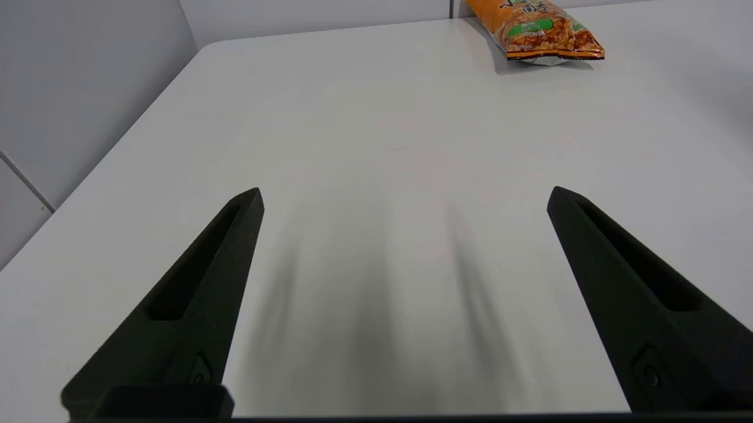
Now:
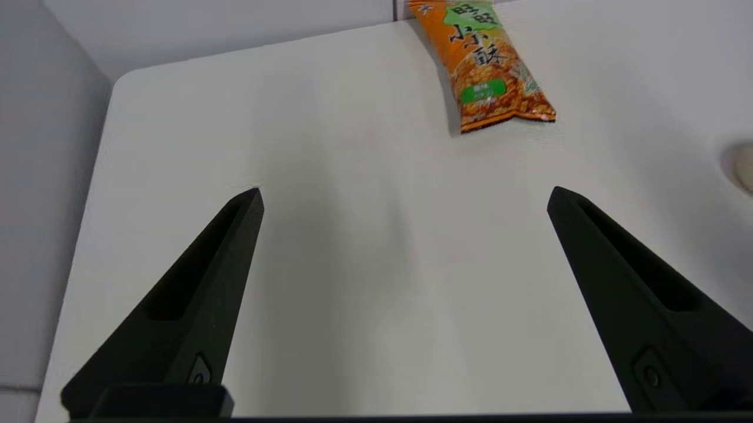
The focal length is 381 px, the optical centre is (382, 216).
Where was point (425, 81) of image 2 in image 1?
[475, 46]
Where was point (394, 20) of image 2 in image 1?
[450, 17]
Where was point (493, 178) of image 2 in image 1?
[538, 98]
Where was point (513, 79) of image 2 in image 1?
[560, 18]
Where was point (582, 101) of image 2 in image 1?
[632, 58]
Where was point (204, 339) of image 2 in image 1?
on the gripper
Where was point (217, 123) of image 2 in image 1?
[281, 64]
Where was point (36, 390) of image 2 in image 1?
[50, 208]
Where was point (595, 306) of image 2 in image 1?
on the gripper
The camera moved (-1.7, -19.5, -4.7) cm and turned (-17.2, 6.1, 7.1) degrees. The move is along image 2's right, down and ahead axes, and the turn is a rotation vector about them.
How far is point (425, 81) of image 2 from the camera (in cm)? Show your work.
In image 1: (475, 46)
Lens distortion: small
Corrected for the turn = (475, 46) rotated by (17.2, -6.1, -7.1) degrees = (414, -123)
Disparity in y = -123 - 81 = -204 px
Pixels from centre = -123 - 216 = -339 px
Depth = (focal length · move down - pixels from centre · move ahead) / disparity = (381 · (-19.5) - (-339) · (-4.7)) / (-204) = (-7429.5 - 1593.3) / (-204) = -9022.8 / (-204) = 44.2 cm
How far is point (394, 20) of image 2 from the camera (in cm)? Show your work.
In image 1: (450, 17)
Lens distortion: small
Corrected for the turn = (450, 17) rotated by (17.2, -6.1, -7.1) degrees = (381, -165)
Disparity in y = -165 - 20 = -185 px
Pixels from centre = -165 - 216 = -381 px
Depth = (focal length · move down - pixels from centre · move ahead) / disparity = (381 · (-19.5) - (-381) · (-4.7)) / (-185) = (-7429.5 - 1790.7) / (-185) = -9220.2 / (-185) = 49.8 cm
